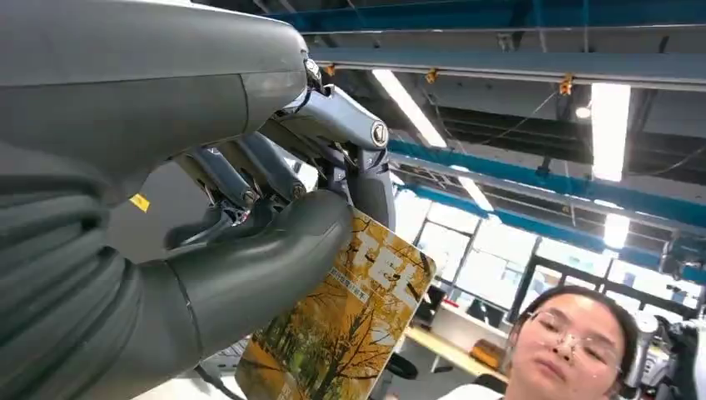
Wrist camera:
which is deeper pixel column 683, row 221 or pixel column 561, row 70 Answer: pixel column 683, row 221
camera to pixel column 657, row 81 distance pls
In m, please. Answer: 1.57
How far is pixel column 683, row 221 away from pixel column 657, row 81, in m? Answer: 1.53
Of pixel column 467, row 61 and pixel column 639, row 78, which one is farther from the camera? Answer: pixel column 467, row 61
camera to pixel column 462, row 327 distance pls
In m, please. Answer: 2.28
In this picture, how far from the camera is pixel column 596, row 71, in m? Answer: 1.72
